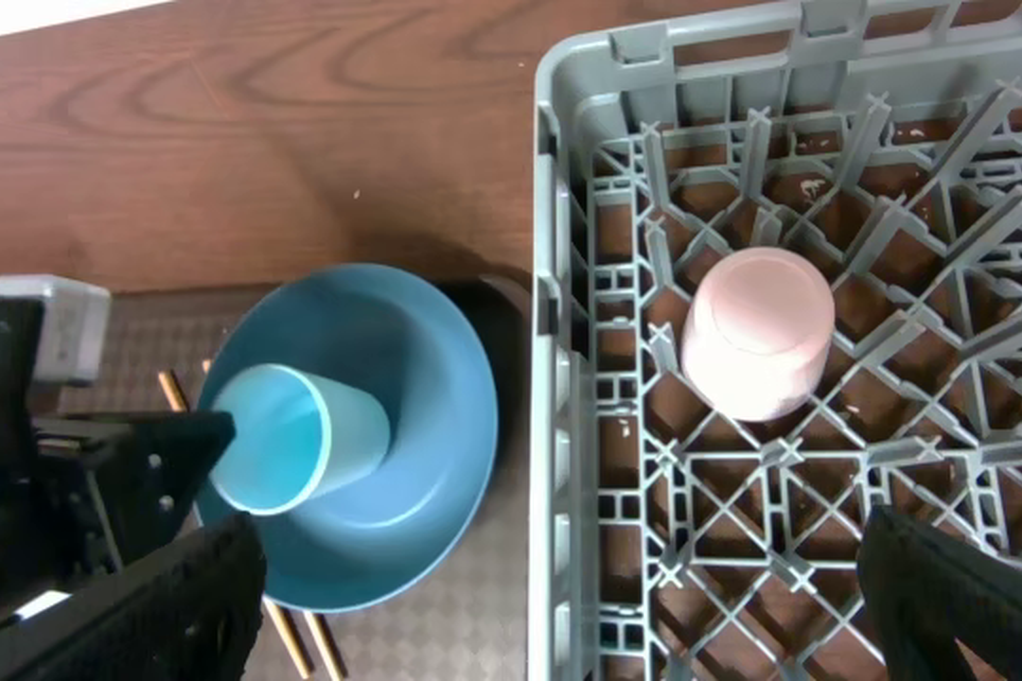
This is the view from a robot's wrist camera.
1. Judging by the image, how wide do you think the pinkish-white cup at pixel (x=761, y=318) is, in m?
0.058 m
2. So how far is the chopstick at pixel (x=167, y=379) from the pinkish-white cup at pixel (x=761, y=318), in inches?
16.4 in
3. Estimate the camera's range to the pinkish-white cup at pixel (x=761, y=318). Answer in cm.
25.4 cm
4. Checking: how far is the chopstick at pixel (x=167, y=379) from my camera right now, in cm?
44.7 cm
